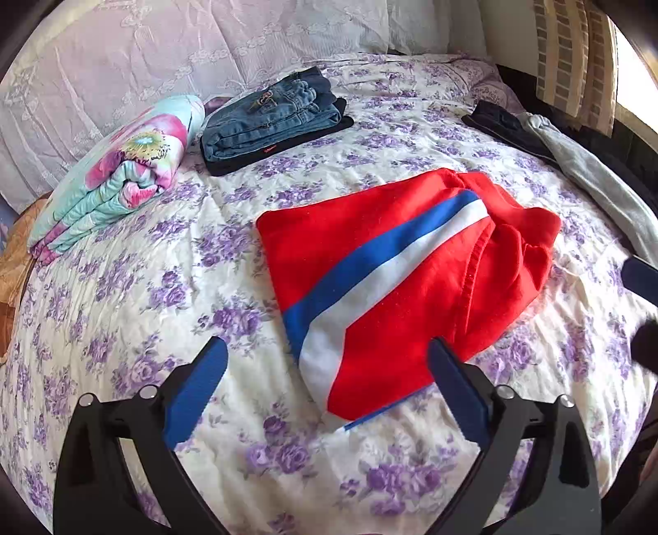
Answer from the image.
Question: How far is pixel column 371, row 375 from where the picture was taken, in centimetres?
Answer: 13.2 centimetres

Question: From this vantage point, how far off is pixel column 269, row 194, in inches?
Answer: 11.4 inches

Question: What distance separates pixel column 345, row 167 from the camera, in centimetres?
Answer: 31.0 centimetres

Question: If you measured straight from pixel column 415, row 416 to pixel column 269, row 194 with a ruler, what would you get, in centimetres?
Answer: 27.0 centimetres

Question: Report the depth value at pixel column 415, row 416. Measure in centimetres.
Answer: 12.2 centimetres

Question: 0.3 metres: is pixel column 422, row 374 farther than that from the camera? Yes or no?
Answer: no

